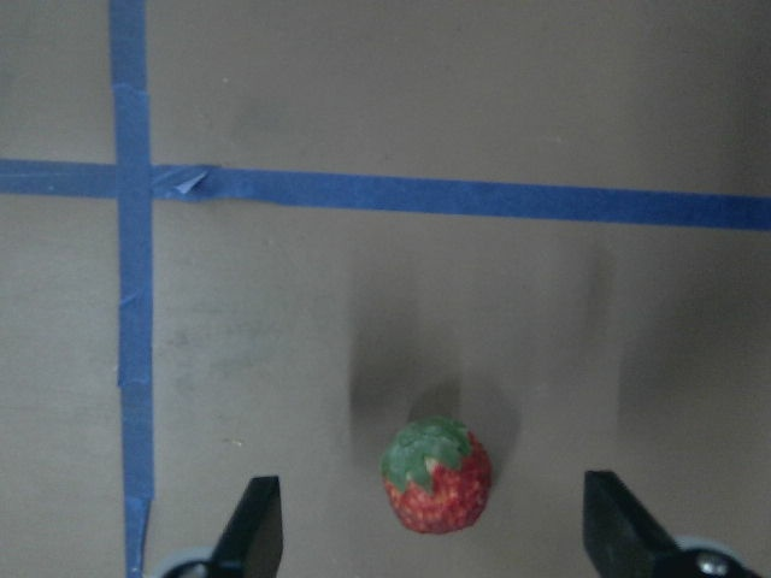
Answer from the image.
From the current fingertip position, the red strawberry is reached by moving 0.0 in to the right, 0.4 in up and 0.3 in back.
